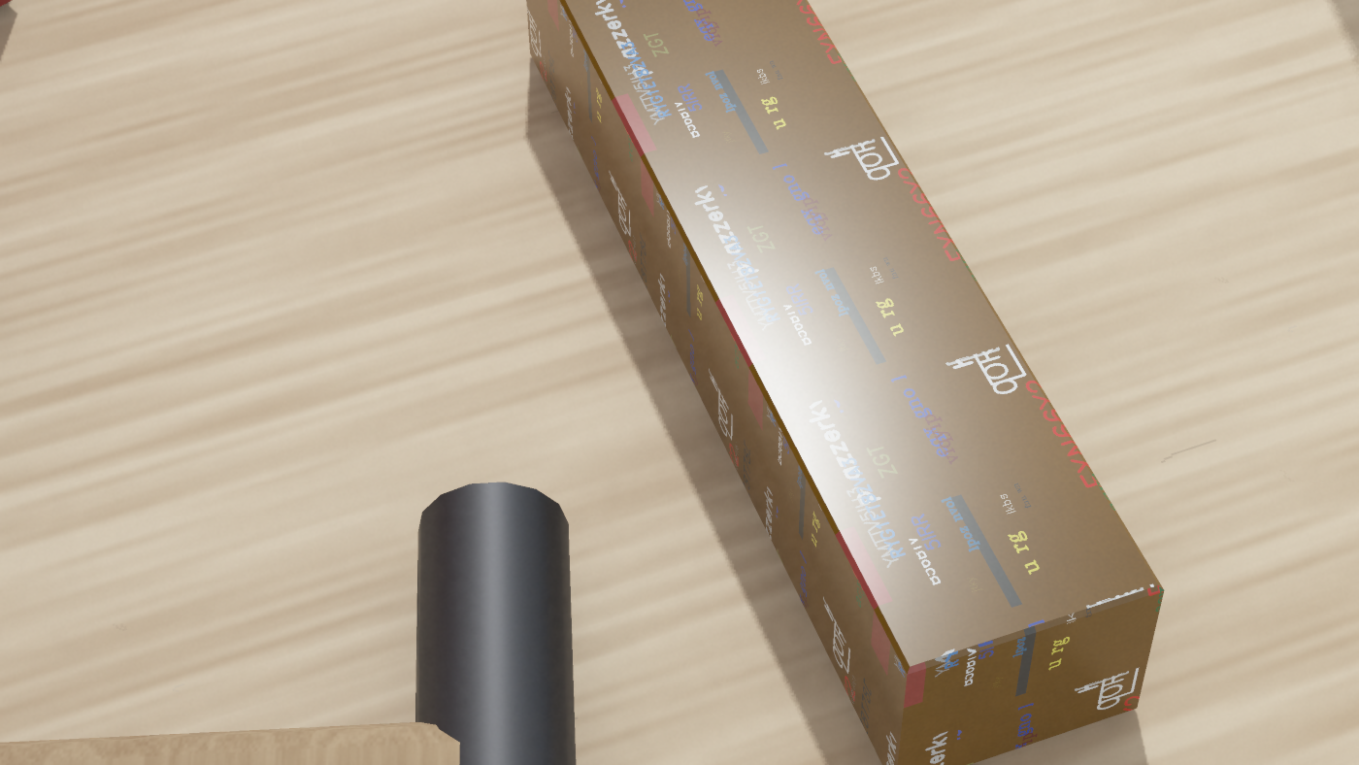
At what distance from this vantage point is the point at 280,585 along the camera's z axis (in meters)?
0.479

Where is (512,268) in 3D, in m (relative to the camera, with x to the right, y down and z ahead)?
(-0.034, -0.023, 0.528)

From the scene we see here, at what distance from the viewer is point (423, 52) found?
56.9cm

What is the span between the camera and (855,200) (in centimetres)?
48.8

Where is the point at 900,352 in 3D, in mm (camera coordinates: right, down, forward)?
(39, -5, 464)

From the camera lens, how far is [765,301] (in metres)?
0.472

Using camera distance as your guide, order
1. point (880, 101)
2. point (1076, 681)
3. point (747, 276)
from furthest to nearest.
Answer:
point (880, 101) > point (747, 276) > point (1076, 681)

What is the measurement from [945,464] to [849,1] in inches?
6.41

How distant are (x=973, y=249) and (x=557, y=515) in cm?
11.6

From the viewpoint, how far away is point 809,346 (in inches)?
18.32

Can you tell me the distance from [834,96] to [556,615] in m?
0.122

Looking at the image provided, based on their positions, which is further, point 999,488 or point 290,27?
point 290,27

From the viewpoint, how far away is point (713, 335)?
18.94 inches

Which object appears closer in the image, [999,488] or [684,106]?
[999,488]

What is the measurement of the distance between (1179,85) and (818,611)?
163 mm

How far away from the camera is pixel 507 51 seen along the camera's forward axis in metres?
0.569

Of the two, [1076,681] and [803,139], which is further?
[803,139]

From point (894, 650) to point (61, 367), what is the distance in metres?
0.184

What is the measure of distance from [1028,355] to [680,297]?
70 millimetres

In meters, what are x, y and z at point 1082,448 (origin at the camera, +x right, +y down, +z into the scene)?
(0.076, 0.012, 0.498)

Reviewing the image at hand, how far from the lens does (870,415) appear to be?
455 millimetres

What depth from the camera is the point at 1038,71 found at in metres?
0.563

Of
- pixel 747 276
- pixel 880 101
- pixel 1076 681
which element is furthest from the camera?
pixel 880 101
